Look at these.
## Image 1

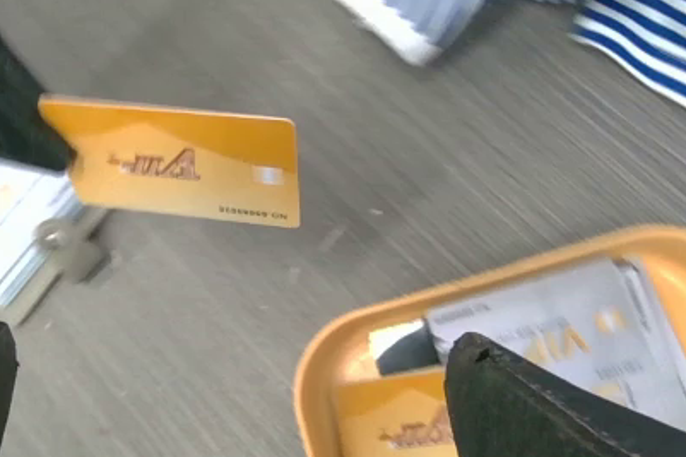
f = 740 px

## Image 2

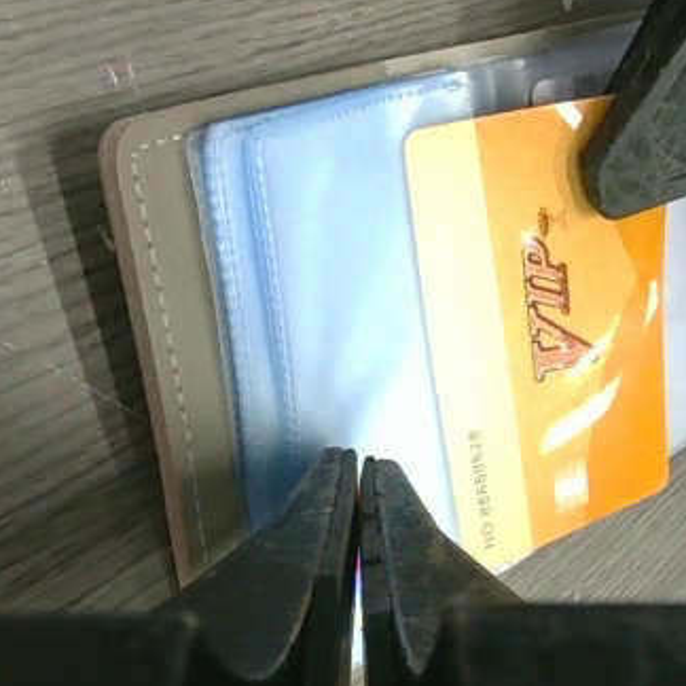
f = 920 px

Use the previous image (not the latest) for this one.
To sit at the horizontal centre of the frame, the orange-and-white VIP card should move right.
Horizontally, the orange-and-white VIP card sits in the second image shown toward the right.
